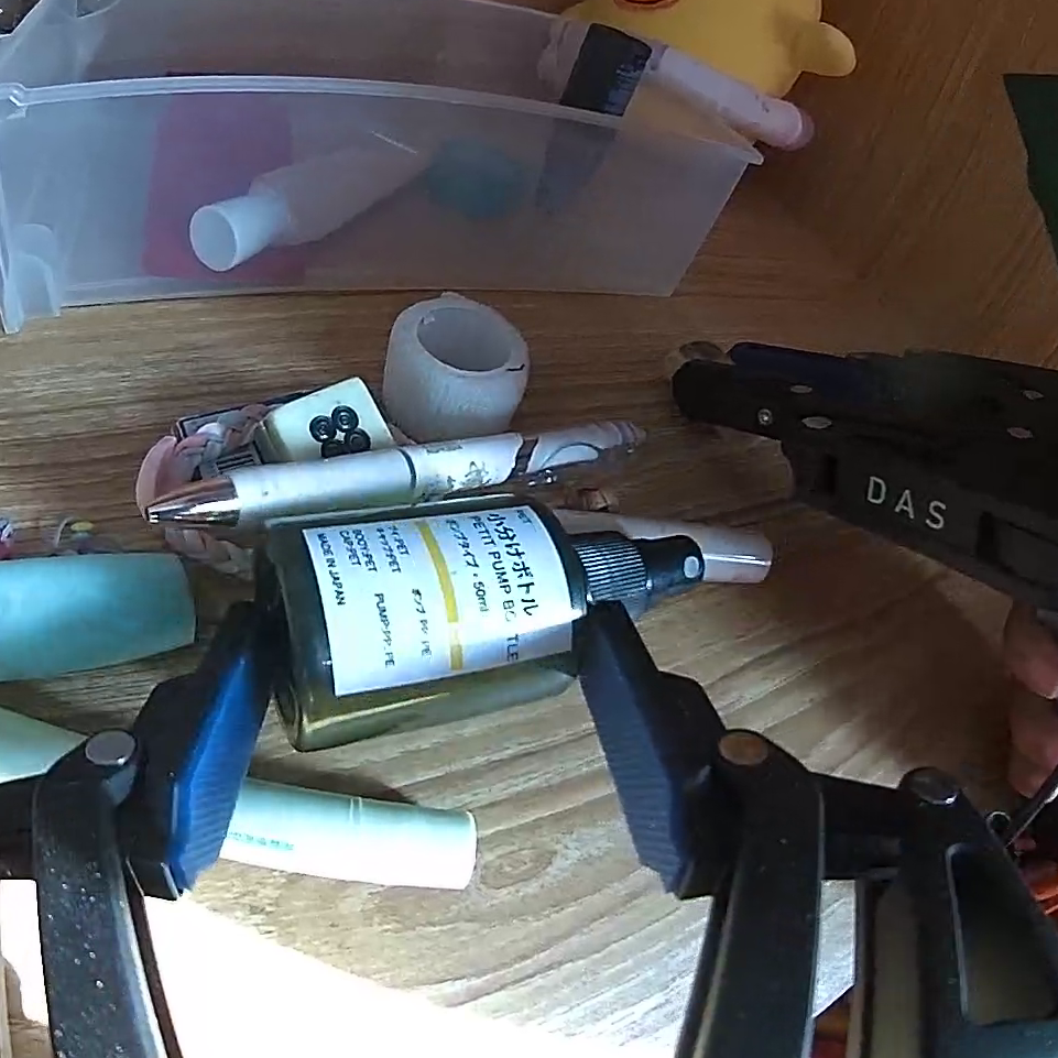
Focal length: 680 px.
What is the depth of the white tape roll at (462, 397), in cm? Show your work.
Real size ~ 3.7 cm
Edges: (385, 360), (526, 381)
Size in the image = sqrt((526 - 385)**2 + (381 - 360)**2) = 143 px
Depth = focal length * real size / size in the image = 680 * 3.7 / 143 = 17.6 cm
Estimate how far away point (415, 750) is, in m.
0.128
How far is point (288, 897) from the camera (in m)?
0.103
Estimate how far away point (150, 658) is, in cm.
12.7
